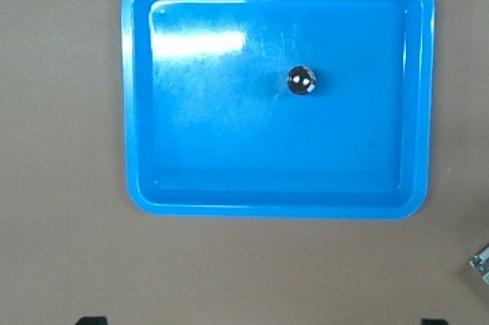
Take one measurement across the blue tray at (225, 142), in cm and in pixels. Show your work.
Physical span ≈ 33.5 cm
Opposite edges: (124, 95), (431, 95)
Apparent span = 431 - 124 = 307 px
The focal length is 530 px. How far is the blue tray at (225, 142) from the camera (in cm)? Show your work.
Distance from the camera = focal length · physical span / apparent span = 530 · 33.5 / 307 = 57.8 cm
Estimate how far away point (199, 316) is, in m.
0.64
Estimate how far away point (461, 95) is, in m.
0.60
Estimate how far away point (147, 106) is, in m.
0.60
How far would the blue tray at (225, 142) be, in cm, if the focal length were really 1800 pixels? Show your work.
Distance from the camera = focal length · physical span / apparent span = 1800 · 33.5 / 307 = 196.4 cm
